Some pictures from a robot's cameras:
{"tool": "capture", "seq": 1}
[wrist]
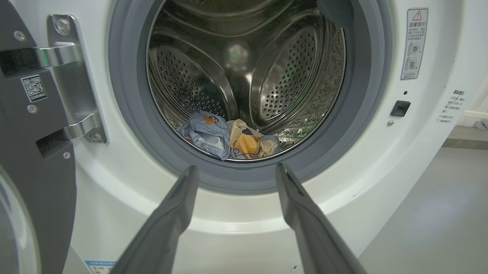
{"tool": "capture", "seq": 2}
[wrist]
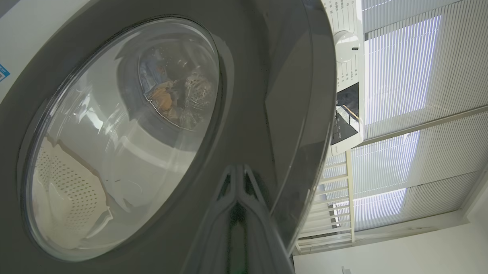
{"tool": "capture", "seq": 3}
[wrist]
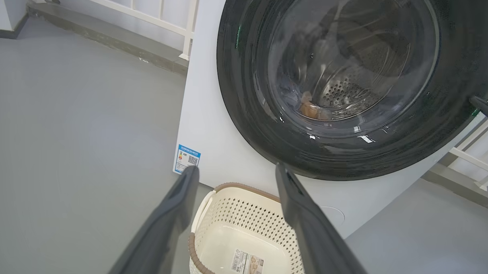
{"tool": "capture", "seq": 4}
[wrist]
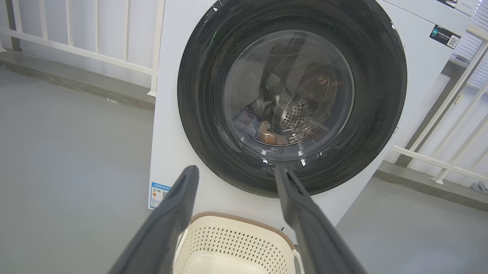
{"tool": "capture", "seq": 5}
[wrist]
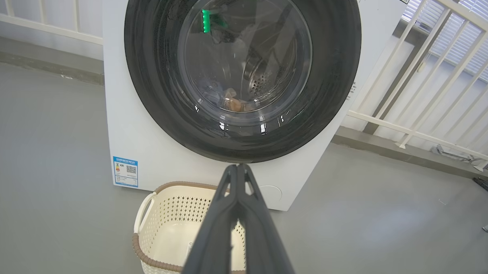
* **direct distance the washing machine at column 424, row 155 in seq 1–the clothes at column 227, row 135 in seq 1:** 31.7 cm
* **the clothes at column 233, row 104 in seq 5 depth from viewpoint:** 48.3 cm
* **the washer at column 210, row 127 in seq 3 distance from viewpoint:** 46.0 cm
